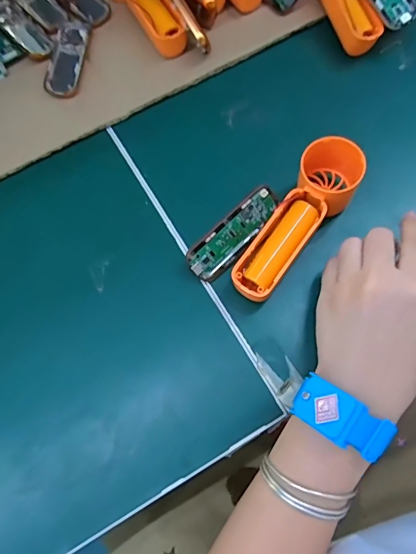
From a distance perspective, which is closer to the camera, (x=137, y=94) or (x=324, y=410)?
(x=324, y=410)

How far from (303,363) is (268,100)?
0.225 metres

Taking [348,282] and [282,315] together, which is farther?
[282,315]

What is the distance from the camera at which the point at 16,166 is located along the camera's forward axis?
0.354m

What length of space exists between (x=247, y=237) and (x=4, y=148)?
21.7cm

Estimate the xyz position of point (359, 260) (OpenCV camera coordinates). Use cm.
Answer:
(9.6, -1.1, 27.3)

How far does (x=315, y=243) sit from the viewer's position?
331 millimetres

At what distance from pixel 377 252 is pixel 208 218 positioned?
13.6 cm

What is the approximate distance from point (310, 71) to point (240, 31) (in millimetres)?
75

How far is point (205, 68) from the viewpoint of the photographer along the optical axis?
1.248 feet

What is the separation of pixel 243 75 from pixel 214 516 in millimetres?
403

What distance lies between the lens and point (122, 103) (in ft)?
1.218

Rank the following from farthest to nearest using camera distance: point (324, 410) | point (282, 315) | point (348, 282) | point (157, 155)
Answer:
point (157, 155)
point (282, 315)
point (348, 282)
point (324, 410)

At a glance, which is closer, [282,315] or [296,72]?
[282,315]

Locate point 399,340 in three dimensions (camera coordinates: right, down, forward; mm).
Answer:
(108, 36, 244)

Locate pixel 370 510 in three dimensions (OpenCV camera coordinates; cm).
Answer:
(13.4, 19.4, 35.8)

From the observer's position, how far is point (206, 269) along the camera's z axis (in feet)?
1.042

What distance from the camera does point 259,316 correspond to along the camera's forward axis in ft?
1.027

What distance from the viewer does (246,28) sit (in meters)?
0.394

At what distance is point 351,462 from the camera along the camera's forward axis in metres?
0.255

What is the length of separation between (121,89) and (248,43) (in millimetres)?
121

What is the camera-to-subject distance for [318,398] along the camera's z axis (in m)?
0.245

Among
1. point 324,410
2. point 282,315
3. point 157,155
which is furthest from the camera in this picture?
point 157,155
